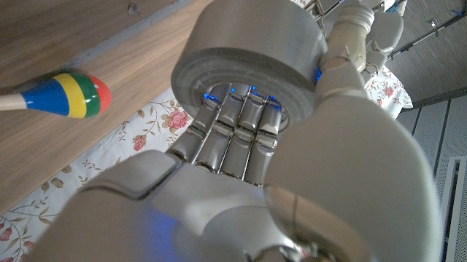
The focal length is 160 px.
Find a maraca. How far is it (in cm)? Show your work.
Location: (55, 96)
Endpoints: (54, 113), (58, 72)
Size in the image = √((58 - 54)² + (113 - 72)²) = 41 px
True size ≈ 5.0 cm
Distance = focal length · true size / size in the image = 160 · 5.0 / 41 = 19.5 cm
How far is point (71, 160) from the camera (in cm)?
39.3
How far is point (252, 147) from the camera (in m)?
0.115
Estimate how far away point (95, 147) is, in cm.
44.2
